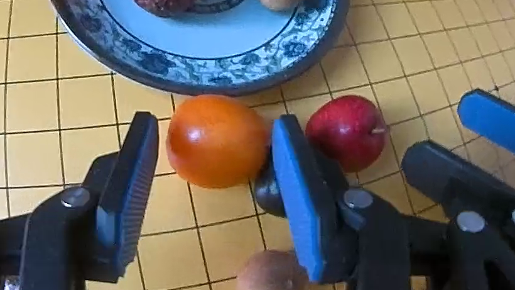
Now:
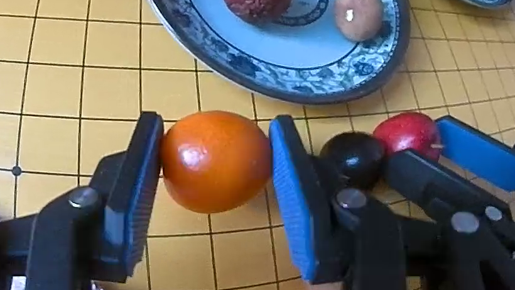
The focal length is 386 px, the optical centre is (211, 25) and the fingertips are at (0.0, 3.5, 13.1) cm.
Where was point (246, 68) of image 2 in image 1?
[158, 66]
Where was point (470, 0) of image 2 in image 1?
out of view
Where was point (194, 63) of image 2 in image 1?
[103, 67]
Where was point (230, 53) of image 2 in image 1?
[142, 52]
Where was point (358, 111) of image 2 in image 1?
[295, 95]
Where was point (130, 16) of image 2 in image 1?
[48, 27]
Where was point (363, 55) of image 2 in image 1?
[295, 34]
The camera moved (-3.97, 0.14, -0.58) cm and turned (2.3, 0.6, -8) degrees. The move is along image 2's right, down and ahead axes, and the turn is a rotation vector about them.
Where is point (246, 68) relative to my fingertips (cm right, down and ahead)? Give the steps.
In image 1: (158, 66)
Lens distortion: small
Corrected for the turn = (158, 66) rotated by (-2.3, -0.6, 8) degrees = (147, 74)
Shift in x = 147 - 246 = -99 px
Pixels from centre = 147 - 211 = -64 px
Depth = (focal length * move right - pixels from centre * move ahead) / shift = (386 * (-3.97) - (-64) * (-0.58)) / (-99) = (-1532.42 - 37.12) / (-99) = -1569.54 / (-99) = 15.9 cm
Right of the camera = (x - centre x) * depth / focal length = (246 - 211) * 15.9 / 386 = 1.4 cm
Down from the camera = (y - centre y) * depth / focal length = (68 - 25) * 15.9 / 386 = 1.8 cm
Offset = (right, down, depth) - fingertips = (1.4, 1.8, 15.9) - (0.0, 3.5, 13.1) = (1.4, -1.7, 2.8) cm
Between the fingers? no
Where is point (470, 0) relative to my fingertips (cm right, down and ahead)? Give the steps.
In image 1: out of view, so can't triangulate
Estimated depth ~ 21.2 cm
Right of the camera ~ 17.0 cm
Down from the camera ~ -1.6 cm
Offset = (right, down, depth) - fingertips = (17.0, -1.6, 21.2) - (0.0, 3.5, 13.1) = (17.0, -5.1, 8.1) cm
Between the fingers? no
